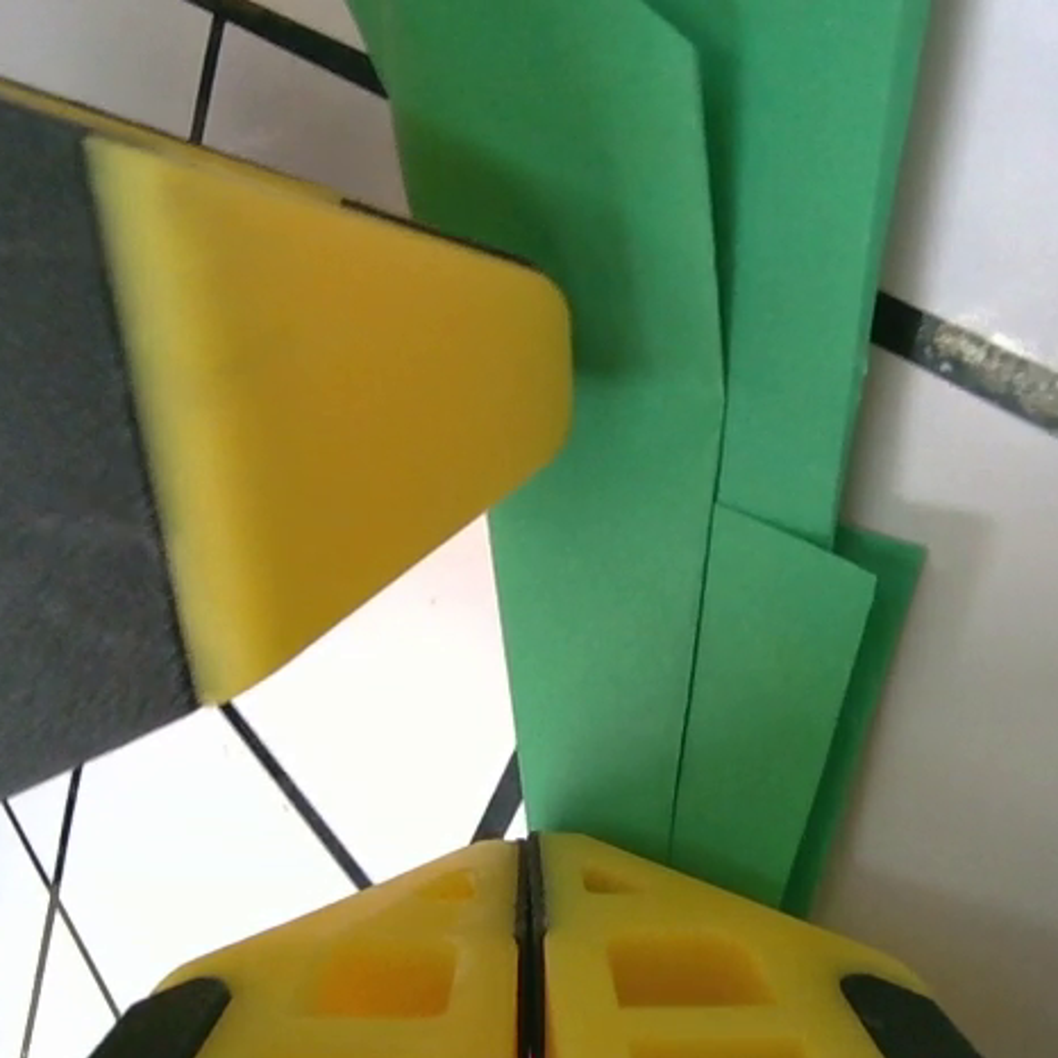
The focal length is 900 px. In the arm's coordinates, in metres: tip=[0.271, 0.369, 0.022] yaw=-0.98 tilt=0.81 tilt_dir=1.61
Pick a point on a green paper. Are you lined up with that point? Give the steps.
Green paper: at (550, 135)
Where the gripper would land if lowered vertically: (597, 851)
Gap right in the image ≈ 0.004 m
Gap up in the image ≈ 0.074 m
Image right, in the arm's axes = (cos(yaw), sin(yaw)) = (cos(-0.98), sin(-0.98)) = (0.557, -0.830)
Image up, in the arm's axes = (-sin(yaw), cos(yaw)) = (0.830, 0.557)
Move = gap right × image right + gap up × image up = 0.004 × (0.557, -0.830) + 0.074 × (0.830, 0.557) = (0.064, 0.038) m
Target = tip + move = (0.271, 0.369) + (0.064, 0.038) = (0.335, 0.407) m
Distance to move = √(0.064² + 0.038²) = 0.074 m
Lined up (within 0.02 m)? 0.074 ≥ 0.02, so no
